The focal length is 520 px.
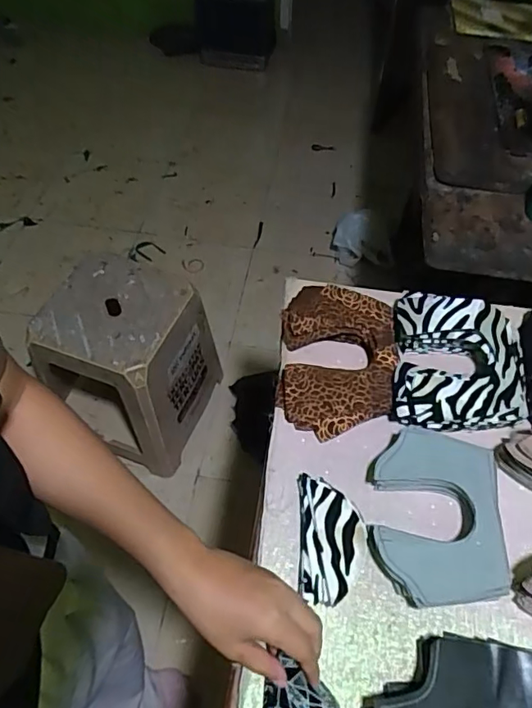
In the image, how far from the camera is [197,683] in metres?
1.054

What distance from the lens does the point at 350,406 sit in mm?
562

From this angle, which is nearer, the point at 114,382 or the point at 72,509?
the point at 72,509

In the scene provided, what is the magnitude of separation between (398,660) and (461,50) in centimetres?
105.9

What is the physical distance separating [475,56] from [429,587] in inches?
39.74

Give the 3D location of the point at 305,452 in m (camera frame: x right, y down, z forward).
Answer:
(0.043, 0.105, 0.566)

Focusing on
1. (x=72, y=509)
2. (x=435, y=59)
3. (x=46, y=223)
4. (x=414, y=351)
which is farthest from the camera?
(x=46, y=223)

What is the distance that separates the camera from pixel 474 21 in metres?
1.051

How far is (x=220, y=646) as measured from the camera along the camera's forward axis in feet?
1.305

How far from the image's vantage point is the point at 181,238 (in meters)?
1.679

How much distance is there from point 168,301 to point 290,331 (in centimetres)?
51.9

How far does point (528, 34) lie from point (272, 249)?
0.934m

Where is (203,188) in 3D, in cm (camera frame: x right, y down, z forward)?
(-21.9, -58.3, 179.1)

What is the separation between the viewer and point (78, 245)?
1.682 meters

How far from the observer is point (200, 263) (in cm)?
162.2

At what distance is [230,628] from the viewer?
39.3 centimetres

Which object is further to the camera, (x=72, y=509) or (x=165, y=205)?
(x=165, y=205)

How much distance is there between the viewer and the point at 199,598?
0.396 metres

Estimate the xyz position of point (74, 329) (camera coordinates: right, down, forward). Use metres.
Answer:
(-0.380, -0.050, 1.036)

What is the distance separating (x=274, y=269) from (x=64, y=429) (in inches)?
50.01

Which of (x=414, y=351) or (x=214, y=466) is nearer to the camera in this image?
(x=414, y=351)

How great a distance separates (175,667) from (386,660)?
753 millimetres

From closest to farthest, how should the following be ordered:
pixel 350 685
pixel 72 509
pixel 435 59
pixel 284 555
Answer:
pixel 72 509, pixel 350 685, pixel 284 555, pixel 435 59
